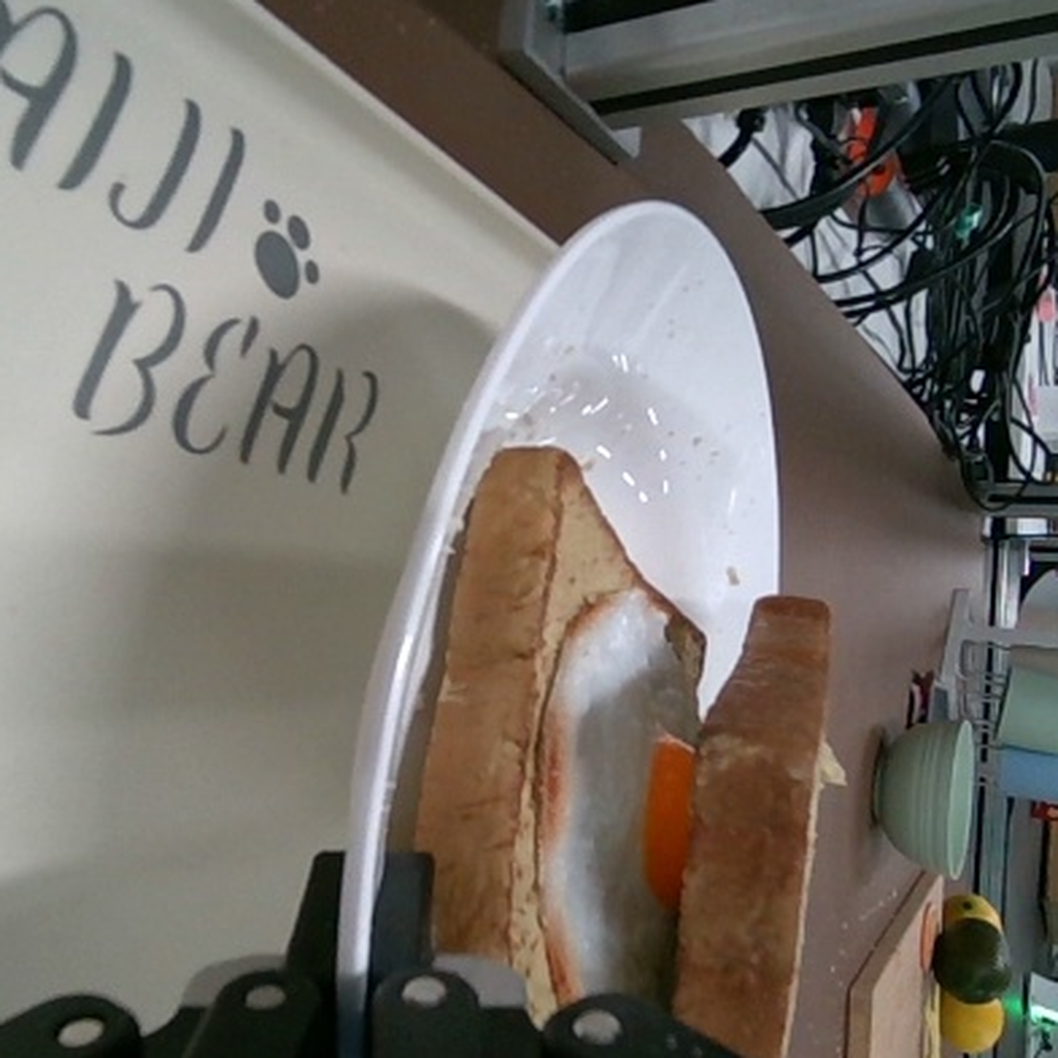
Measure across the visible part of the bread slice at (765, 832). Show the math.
Real size ≈ 1.9 cm
Edges: (695, 825), (813, 838)
Size in pixels = √((813 - 695)² + (838 - 825)²) = 119 px
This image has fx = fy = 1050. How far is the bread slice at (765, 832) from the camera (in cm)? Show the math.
Distance from the camera = focal length · real size / size in pixels = 1050 · 1.9 / 119 = 16.8 cm
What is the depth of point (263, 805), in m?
0.221
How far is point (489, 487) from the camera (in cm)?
19.0
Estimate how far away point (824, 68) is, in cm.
28.6
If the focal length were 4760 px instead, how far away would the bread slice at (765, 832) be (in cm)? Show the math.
Distance from the camera = focal length · real size / size in pixels = 4760 · 1.9 / 119 = 76.0 cm
